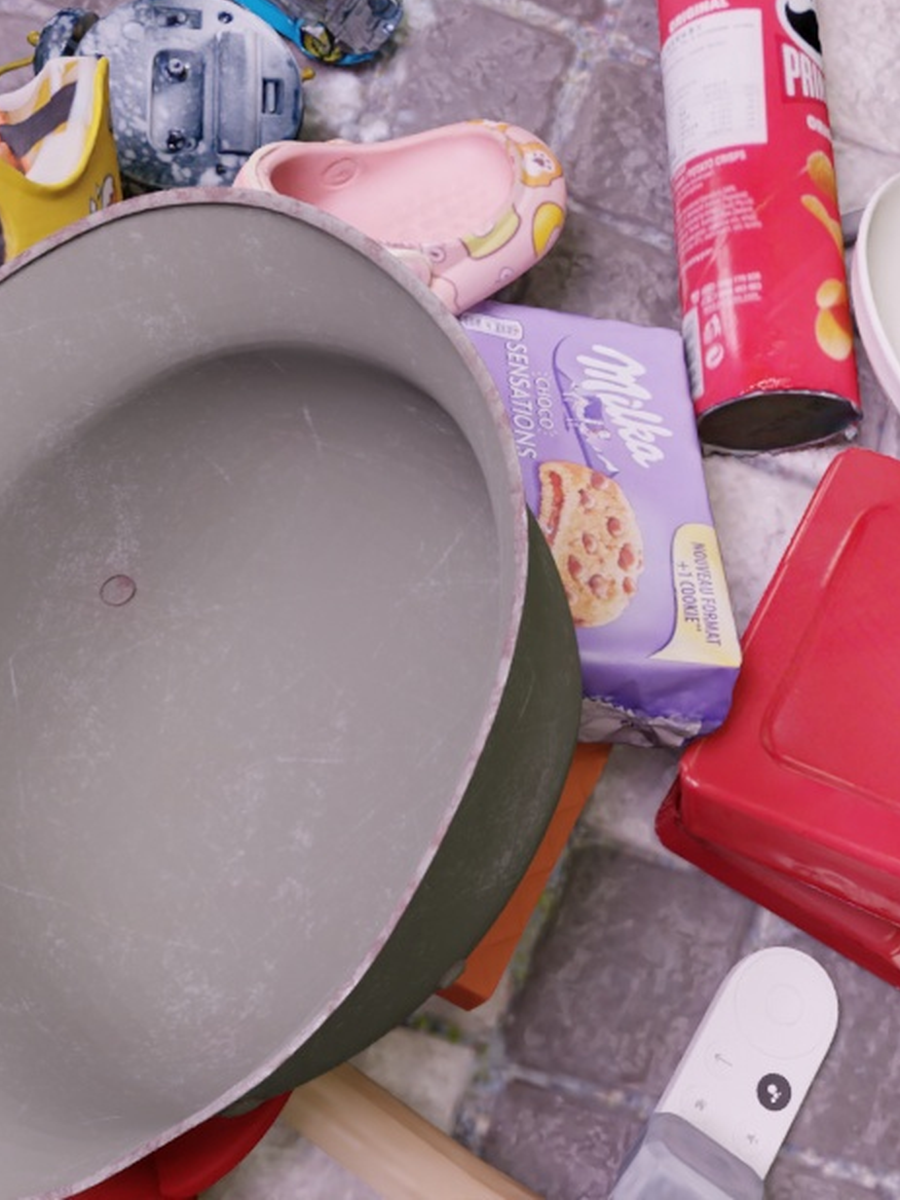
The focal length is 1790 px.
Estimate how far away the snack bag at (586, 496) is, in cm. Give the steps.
Edge pixels: (557, 310), (684, 744)
Actual span ≈ 16.3 cm
Span in pixels = √((684 - 557)² + (744 - 310)²) = 452 px
Depth = focal length · actual span / span in pixels = 1790 · 16.3 / 452 = 64.6 cm
